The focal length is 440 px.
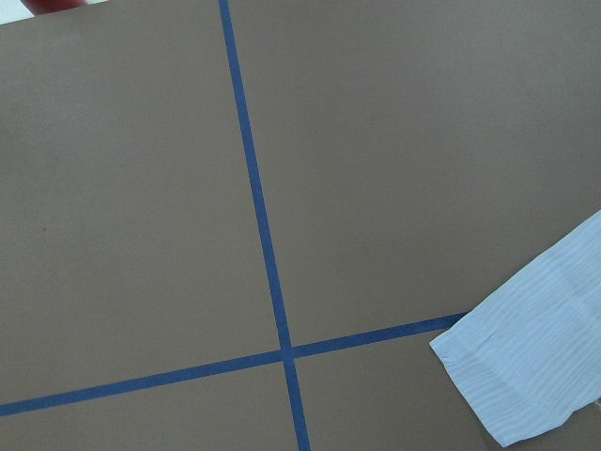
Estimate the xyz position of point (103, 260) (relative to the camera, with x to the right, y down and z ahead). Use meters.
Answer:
(-0.187, 0.031, 0.414)

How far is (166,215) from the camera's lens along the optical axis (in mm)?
420

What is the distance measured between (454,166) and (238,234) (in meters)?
0.215

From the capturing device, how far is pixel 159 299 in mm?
404

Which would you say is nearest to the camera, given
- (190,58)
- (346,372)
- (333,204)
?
(346,372)

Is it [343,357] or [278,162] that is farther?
[278,162]

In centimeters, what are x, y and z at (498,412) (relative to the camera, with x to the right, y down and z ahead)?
(16.7, 15.5, 36.8)

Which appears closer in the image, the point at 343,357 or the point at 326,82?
the point at 343,357

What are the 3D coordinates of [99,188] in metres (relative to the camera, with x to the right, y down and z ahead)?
(-0.198, -0.039, 0.429)

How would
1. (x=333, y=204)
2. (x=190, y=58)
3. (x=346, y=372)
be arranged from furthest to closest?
(x=190, y=58) > (x=333, y=204) > (x=346, y=372)

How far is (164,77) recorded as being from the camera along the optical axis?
451 millimetres

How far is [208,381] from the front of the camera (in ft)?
1.271

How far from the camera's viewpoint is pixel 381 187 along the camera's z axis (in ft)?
1.363

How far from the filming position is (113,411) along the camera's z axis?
1.267ft

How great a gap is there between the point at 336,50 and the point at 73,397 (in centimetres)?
41.5

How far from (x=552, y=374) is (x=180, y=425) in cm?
32.4

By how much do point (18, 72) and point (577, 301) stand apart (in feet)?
1.951

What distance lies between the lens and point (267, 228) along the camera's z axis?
41.3cm

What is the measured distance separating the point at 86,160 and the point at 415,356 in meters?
0.366

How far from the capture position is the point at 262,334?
0.393 meters

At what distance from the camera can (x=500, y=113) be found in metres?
0.425

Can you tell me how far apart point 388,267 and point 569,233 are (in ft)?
0.552
